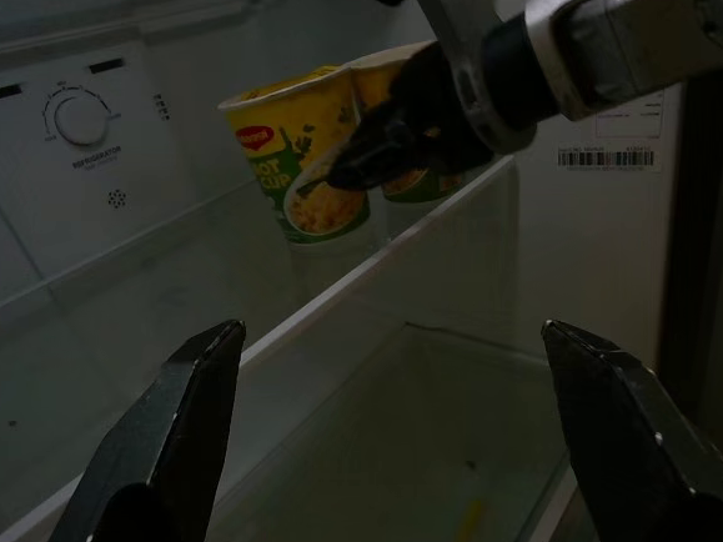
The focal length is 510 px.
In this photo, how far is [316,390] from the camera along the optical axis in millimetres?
569

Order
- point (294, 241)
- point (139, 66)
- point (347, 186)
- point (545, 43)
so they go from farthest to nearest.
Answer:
point (139, 66) > point (294, 241) > point (347, 186) > point (545, 43)

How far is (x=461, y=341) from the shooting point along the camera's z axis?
1.855ft

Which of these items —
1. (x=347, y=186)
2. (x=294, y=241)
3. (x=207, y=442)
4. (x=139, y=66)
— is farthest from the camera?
(x=139, y=66)

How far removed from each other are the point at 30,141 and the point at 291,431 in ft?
1.177

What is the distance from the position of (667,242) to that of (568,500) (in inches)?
8.82

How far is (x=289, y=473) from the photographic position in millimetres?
509

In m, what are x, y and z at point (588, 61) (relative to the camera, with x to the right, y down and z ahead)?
(0.091, -0.084, 0.204)

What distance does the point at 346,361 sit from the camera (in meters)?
0.597

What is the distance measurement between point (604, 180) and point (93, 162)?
41.8cm

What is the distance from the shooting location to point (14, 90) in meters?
0.391

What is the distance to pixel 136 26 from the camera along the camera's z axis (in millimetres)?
446

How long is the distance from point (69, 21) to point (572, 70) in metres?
0.394

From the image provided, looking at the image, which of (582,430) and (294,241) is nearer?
(582,430)

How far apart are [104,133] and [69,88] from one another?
0.042m

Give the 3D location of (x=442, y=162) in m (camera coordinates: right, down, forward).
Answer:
(0.042, -0.056, 0.265)

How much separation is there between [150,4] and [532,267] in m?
0.409

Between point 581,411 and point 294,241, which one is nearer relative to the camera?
point 581,411

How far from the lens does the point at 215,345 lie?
0.090 m

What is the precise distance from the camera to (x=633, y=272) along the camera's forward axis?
401 mm

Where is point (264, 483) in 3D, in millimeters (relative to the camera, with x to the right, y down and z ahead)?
(-97, 211, 501)

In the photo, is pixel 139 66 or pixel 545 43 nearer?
pixel 545 43

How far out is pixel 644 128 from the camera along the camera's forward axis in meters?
0.344
